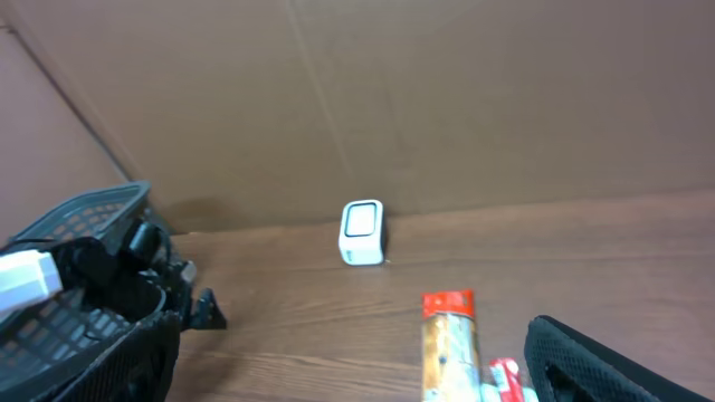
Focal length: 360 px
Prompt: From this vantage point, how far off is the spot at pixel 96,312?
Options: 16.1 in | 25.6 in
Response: 25.6 in

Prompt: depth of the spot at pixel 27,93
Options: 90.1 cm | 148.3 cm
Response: 90.1 cm

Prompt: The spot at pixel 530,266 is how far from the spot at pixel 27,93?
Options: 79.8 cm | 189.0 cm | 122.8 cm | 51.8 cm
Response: 122.8 cm

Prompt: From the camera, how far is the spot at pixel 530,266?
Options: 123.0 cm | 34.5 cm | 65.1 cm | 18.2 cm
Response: 65.1 cm

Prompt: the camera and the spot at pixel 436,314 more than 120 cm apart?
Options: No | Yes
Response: No

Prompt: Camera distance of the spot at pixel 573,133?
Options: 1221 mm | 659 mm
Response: 659 mm

